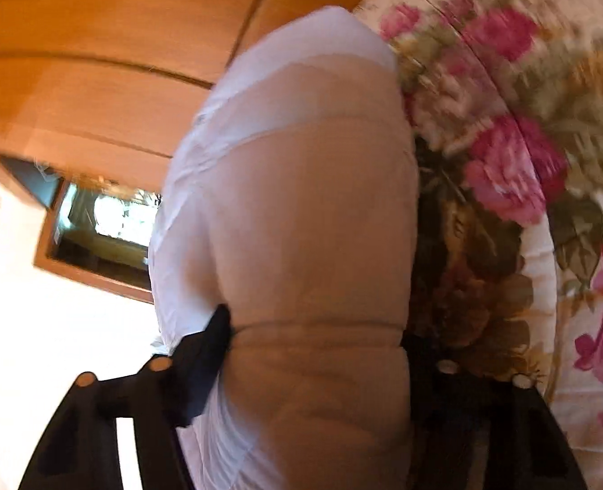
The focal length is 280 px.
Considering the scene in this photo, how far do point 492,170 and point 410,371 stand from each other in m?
0.095

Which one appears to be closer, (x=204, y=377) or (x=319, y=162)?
(x=204, y=377)

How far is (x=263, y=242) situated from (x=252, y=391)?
0.057 meters

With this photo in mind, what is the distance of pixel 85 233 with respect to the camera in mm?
2541

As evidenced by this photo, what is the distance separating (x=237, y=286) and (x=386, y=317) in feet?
0.195

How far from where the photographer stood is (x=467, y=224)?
114 mm

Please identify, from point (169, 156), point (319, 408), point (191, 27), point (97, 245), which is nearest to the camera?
point (319, 408)

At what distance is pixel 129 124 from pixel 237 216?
0.768 m

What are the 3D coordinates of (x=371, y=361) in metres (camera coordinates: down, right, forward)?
(0.040, 0.024, 0.088)

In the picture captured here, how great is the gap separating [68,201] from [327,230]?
3.296m

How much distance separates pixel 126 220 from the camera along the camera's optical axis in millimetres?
2731

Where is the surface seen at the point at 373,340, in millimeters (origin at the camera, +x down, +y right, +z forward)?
(34, 26, 92)

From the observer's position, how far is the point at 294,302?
0.097m

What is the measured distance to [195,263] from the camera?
13.1 cm

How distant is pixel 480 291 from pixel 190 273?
0.449ft

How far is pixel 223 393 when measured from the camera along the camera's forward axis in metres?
0.093

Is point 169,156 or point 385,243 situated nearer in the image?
point 385,243

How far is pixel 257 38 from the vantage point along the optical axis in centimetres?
36.0

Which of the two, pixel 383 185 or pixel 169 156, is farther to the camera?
pixel 169 156

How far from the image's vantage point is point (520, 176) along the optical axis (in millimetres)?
88

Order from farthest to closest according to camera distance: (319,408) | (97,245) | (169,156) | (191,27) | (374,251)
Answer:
1. (97,245)
2. (169,156)
3. (191,27)
4. (374,251)
5. (319,408)

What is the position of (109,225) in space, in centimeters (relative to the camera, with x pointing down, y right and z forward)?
(-22.1, -219.0, 261.7)

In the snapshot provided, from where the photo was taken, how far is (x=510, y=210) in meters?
0.093
